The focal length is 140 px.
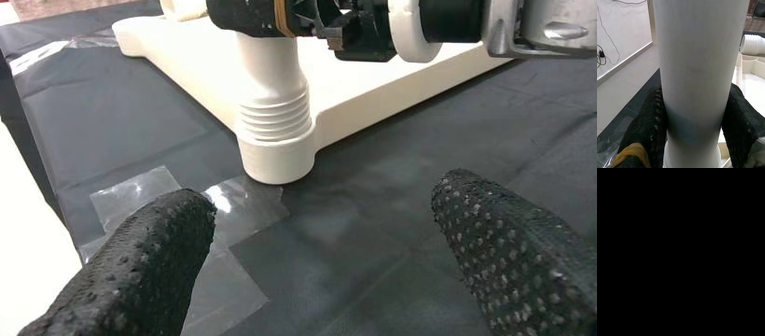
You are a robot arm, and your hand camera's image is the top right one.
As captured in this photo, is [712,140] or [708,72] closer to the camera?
[708,72]

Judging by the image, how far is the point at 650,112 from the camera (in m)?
0.065

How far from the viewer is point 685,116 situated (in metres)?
0.068

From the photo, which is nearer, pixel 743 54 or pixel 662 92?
pixel 662 92

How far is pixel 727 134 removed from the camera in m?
0.075

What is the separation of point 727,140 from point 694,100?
3.2 centimetres

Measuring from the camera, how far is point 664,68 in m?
0.062

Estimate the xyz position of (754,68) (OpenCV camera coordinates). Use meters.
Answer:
(0.181, -0.038, 0.352)

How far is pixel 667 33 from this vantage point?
0.180 feet

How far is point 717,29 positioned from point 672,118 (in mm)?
47

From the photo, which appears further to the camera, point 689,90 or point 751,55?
point 751,55

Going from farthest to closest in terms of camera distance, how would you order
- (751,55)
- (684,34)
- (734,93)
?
(751,55) > (734,93) > (684,34)

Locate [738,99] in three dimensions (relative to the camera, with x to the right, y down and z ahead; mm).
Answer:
(29, 8, 71)

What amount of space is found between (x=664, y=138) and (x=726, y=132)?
3.3cm

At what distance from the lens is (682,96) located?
0.062 metres

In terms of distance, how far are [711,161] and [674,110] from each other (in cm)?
5.2

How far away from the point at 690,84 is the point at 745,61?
1.088 ft

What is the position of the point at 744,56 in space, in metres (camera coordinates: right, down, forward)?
(0.160, -0.070, 0.358)

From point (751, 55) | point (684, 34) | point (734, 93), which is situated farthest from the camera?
point (751, 55)

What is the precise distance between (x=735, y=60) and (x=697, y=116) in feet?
0.099

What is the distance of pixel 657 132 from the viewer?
60mm

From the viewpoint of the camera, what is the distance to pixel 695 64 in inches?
2.17

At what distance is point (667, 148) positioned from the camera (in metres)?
0.100
